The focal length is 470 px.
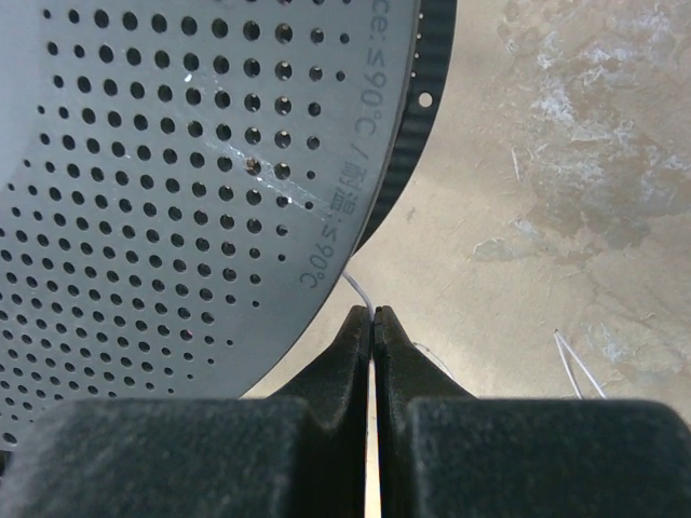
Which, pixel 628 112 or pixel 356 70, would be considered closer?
pixel 356 70

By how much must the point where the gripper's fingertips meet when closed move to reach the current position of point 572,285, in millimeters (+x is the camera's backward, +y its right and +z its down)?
(-89, 111, -4)

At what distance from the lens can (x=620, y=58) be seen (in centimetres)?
23.5

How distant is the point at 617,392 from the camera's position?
220 millimetres

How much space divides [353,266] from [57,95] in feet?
0.870

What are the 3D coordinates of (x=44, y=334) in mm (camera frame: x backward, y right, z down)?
(-98, -61, 15)

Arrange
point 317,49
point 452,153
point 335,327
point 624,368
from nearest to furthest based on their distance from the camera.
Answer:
point 317,49 → point 624,368 → point 452,153 → point 335,327

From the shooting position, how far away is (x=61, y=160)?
82 mm

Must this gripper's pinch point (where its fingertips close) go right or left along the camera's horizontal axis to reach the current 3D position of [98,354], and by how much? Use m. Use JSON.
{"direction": "left", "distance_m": 0.058}

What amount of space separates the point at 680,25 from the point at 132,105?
26.0 centimetres

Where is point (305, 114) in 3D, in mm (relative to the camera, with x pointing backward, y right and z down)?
(-71, -6, -22)

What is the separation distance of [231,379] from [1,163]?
0.056m

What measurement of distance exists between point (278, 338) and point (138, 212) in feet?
0.109

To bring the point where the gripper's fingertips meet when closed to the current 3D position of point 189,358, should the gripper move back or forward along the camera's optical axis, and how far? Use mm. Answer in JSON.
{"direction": "back", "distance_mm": 54}

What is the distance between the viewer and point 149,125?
0.252 ft

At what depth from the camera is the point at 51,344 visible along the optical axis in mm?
99

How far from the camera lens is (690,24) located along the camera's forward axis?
216mm

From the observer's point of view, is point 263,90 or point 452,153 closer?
point 263,90

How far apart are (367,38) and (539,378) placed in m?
0.226

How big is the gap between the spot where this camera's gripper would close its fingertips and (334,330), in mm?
197

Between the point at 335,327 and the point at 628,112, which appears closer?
the point at 628,112

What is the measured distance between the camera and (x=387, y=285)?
31.5 cm

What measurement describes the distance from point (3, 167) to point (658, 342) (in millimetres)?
249

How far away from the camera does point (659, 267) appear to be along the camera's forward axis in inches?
8.40

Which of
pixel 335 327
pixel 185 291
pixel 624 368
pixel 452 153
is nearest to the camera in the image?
pixel 185 291

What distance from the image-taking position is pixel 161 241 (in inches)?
3.30

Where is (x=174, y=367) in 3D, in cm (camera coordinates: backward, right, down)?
(-9.6, -3.4, 2.2)
